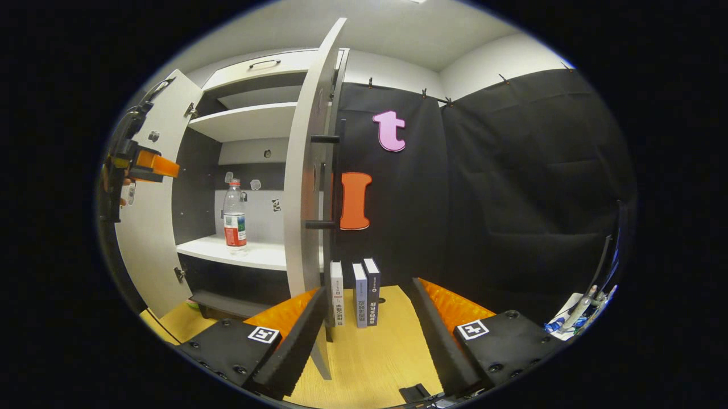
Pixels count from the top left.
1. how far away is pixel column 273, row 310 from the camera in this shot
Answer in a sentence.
The depth is 92 mm.
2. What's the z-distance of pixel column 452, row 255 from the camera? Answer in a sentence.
The camera is 967 mm from pixel column 452, row 255.
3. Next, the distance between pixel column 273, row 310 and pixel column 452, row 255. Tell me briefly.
~1081 mm
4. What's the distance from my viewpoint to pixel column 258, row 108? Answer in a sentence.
The depth is 363 mm.
